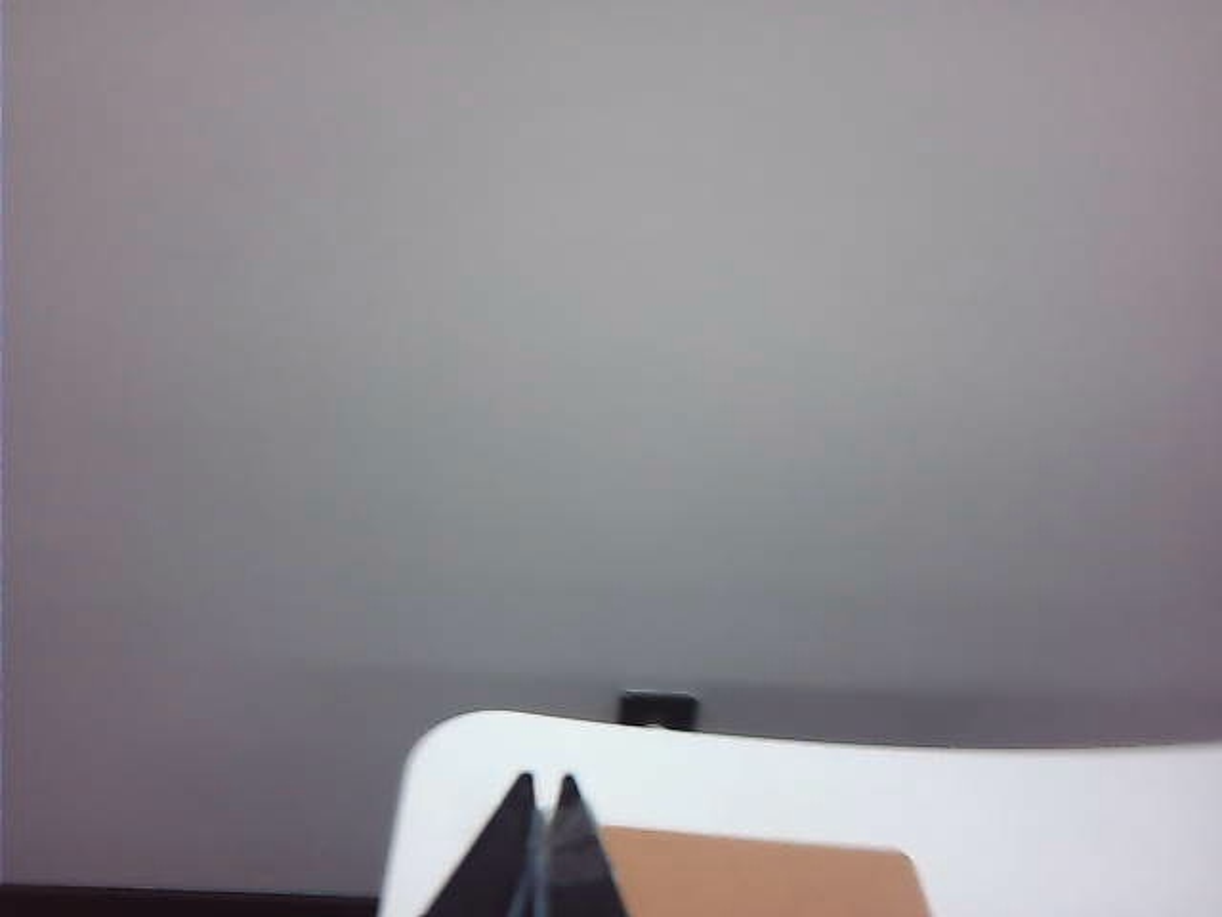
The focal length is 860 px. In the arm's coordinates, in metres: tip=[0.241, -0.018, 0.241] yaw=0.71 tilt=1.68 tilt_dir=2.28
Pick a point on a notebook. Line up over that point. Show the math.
Notebook: pixel (764, 877)
Spot straight below the gripper: below the picture
Error right in the picture ≈ 0.092 m
Error up in the picture ≈ 0.253 m
Picture right, in the arm's axes = (cos(yaw), sin(yaw)) = (cos(0.71), sin(0.71)) = (0.758, 0.652)
Picture up, in the arm's axes = (-sin(yaw), cos(yaw)) = (-0.652, 0.758)
Move = error right × picture right + error up × picture up = 0.092 × (0.758, 0.652) + 0.253 × (-0.652, 0.758) = (-0.095, 0.252) m
Target = tip + move = (0.241, -0.018) + (-0.095, 0.252) = (0.146, 0.234) m
Distance to move = √((-0.095)² + 0.252²) = 0.269 m
Lined up to begin with (within 0.02 m)? 0.269 ≥ 0.02, so no
